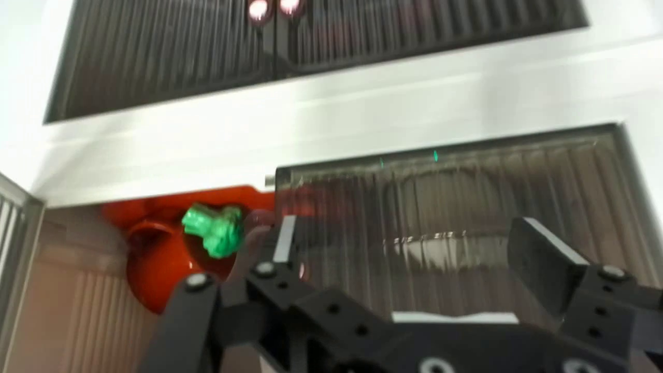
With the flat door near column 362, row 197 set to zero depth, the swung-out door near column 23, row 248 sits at 36 millimetres.
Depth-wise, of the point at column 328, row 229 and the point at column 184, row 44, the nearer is the point at column 328, row 229.
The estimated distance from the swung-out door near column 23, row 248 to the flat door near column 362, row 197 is 244 millimetres.
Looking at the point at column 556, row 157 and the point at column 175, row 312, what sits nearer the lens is the point at column 175, row 312.
